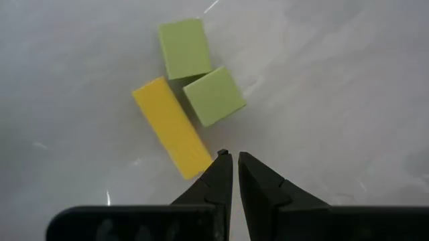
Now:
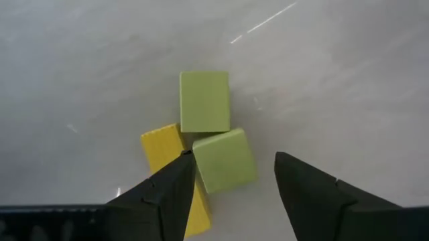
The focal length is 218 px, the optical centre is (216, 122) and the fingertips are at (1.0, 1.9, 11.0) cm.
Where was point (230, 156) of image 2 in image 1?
[218, 90]
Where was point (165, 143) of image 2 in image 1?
[156, 94]
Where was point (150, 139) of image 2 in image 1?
[141, 94]
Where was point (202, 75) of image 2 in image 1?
[177, 25]
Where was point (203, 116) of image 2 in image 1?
[186, 62]
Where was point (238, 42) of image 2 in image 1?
out of view
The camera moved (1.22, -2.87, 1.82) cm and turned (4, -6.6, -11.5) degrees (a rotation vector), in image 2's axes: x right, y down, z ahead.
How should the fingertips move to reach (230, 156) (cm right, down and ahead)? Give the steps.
Match in image 1: (218, 90)
Lens distortion: small
Without the rotation = (218, 90) rotated by (-4, 6.6, 11.5) degrees = (248, 109)
Parallax in y = 109 − 156 = -47 px
Pixels from centre = 109 − 122 = -13 px
Depth = (focal length × move down − pixels from centre × move ahead) ÷ parallax = (218 × (-2.87) − (-13) × 1.82) ÷ (-47) = (-625.66 − (-23.66)) ÷ (-47) = -602 ÷ (-47) = 12.8 cm
Right of the camera = (x − centre x) × depth ÷ focal length = (230 − 216) × 12.8 ÷ 218 = 0.8 cm
Down from the camera = (y − centre y) × depth ÷ focal length = (156 − 122) × 12.8 ÷ 218 = 2.0 cm
Offset = (right, down, depth) − fingertips = (0.8, 2.0, 12.8) − (1.0, 1.9, 11.0) = (-0.2, 0.1, 1.8) cm
Between the fingers? no
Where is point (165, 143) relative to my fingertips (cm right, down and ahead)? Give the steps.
Match in image 1: (156, 94)
Lens distortion: small
Without the rotation = (156, 94) rotated by (-4, 6.6, 11.5) degrees = (188, 101)
Parallax in y = 101 − 143 = -42 px
Pixels from centre = 101 − 122 = -21 px
Depth = (focal length × move down − pixels from centre × move ahead) ÷ parallax = (218 × (-2.87) − (-21) × 1.82) ÷ (-42) = (-625.66 − (-38.22)) ÷ (-42) = -587.44 ÷ (-42) = 14.0 cm
Right of the camera = (x − centre x) × depth ÷ focal length = (165 − 216) × 14.0 ÷ 218 = -3.3 cm
Down from the camera = (y − centre y) × depth ÷ focal length = (143 − 122) × 14.0 ÷ 218 = 1.3 cm
Offset = (right, down, depth) − fingertips = (-3.3, 1.3, 14.0) − (1.0, 1.9, 11.0) = (-4.3, -0.6, 3.0) cm
Between the fingers? no
